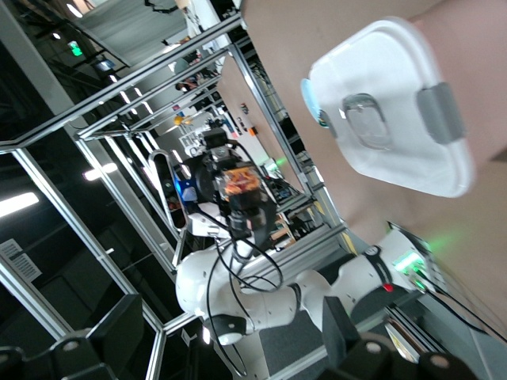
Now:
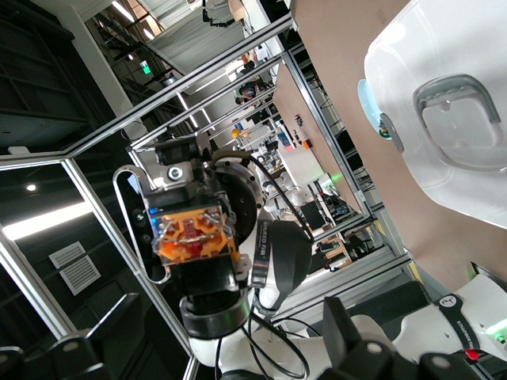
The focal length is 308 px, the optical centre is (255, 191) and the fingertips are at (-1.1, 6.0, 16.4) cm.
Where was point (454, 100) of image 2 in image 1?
[363, 107]
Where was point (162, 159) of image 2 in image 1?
[207, 145]
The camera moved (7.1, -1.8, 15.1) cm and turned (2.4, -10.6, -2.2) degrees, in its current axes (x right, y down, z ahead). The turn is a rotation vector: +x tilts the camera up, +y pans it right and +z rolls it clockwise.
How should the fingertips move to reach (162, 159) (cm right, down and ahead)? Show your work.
Match in image 1: (207, 145)
Lens distortion: small
Corrected for the turn = (207, 145) rotated by (-2.4, 10.6, 2.2) degrees = (266, 158)
Shift in x = 266 - 162 = 104 px
Pixels from centre = 266 - 255 = 11 px
Depth = (focal length * move right - pixels from centre * move ahead) / shift = (308 * 7.1 - 11 * 15.1) / 104 = (2186.8 - 166.1) / 104 = 2020.7 / 104 = 19.4 cm
Right of the camera = (x - centre x) * depth / focal length = (162 - 255) * 19.4 / 308 = -5.9 cm
Down from the camera = (y - centre y) * depth / focal length = (159 - 191) * 19.4 / 308 = -2.0 cm
From the fingertips = (right, down, depth) - fingertips = (-5.9, -2.0, 19.4) - (-1.1, 6.0, 16.4) = (-4.8, -8.0, 3.0) cm
Between the fingers? no
